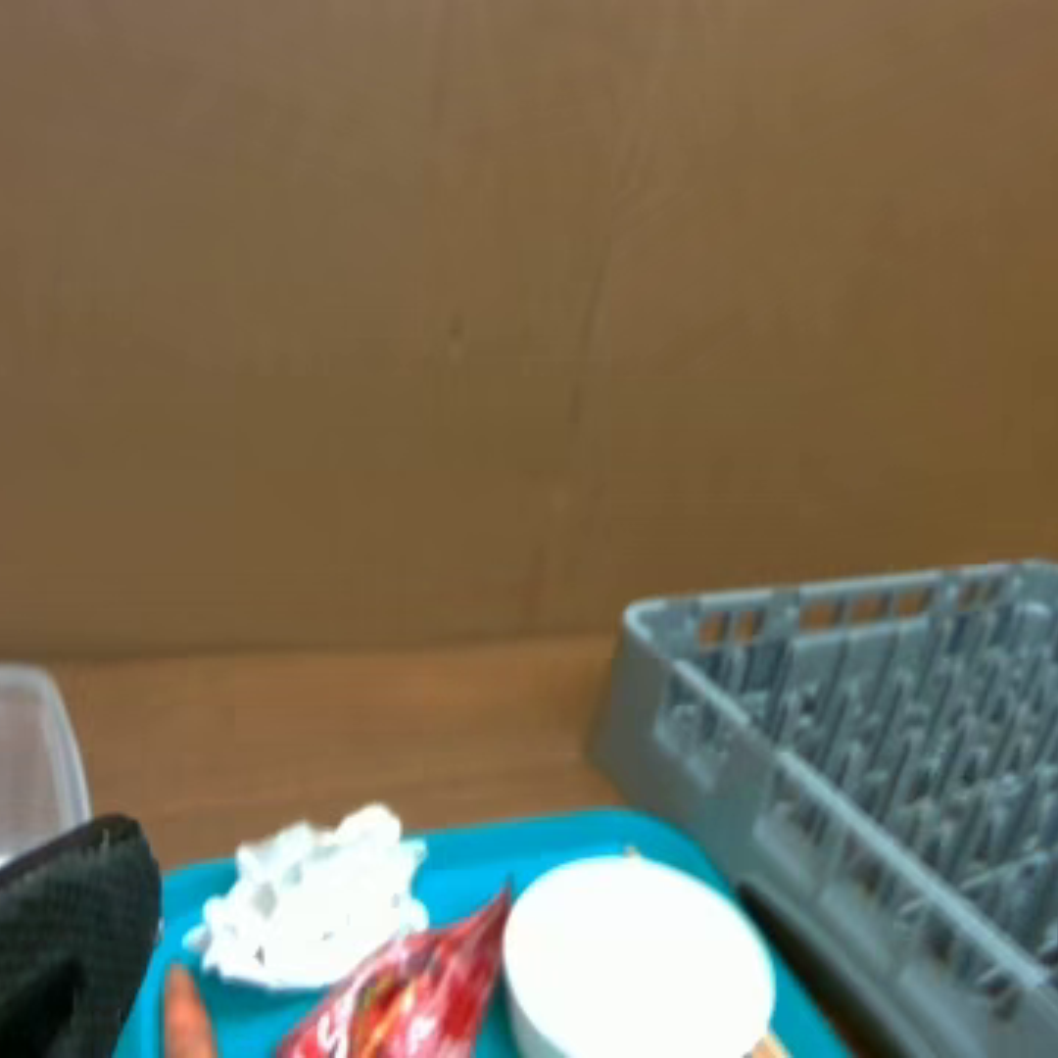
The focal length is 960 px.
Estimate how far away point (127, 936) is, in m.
0.089
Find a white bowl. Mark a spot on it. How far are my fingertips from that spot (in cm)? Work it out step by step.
Where the fingertips would meet: pixel (605, 870), depth ~ 9.5 cm
White bowl: pixel (642, 974), depth ~ 42.0 cm
Ahead = object depth - fingertip depth = 42.0 - 9.5 = 32.5 cm
Right of the fingertips ~ 1.3 cm
Down from the fingertips ~ 16.1 cm
Distance = sqrt(ahead**2 + right**2 + down**2) = sqrt(32.5**2 + 1.3**2 + 16.1**2) = 36.3 cm
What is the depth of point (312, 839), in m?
0.454
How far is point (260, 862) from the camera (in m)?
0.420
